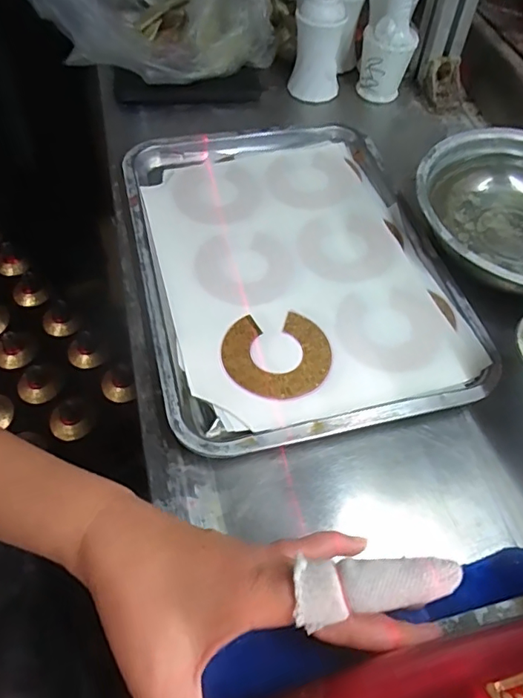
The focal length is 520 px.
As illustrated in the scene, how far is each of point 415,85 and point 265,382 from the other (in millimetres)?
464

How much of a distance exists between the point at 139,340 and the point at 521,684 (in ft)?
1.049

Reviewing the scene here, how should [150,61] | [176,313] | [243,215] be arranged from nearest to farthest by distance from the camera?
[176,313]
[243,215]
[150,61]

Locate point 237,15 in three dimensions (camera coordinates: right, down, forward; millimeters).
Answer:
(-25, -355, 558)

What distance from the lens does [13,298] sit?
3.259 ft

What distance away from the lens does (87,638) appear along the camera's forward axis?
320 mm

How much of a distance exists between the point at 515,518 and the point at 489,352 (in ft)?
0.407

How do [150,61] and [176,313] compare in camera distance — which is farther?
[150,61]

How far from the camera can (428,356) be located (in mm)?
408

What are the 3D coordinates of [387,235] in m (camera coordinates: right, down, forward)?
(0.117, -0.105, 0.481)

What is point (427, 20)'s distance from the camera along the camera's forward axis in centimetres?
61.1

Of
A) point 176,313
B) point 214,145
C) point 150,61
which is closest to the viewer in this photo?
point 176,313

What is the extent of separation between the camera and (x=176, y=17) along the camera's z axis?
0.586 m

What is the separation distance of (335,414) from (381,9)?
47.5 centimetres

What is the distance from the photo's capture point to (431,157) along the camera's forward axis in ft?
1.599

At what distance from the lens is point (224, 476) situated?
0.355 m

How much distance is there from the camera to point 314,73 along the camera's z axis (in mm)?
599

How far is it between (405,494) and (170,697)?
210 millimetres

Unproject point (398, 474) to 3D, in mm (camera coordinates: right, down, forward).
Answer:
(97, 89, 369)

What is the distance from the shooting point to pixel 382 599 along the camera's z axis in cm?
21.3

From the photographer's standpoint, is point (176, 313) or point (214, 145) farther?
point (214, 145)

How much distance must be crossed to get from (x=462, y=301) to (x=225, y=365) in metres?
0.204
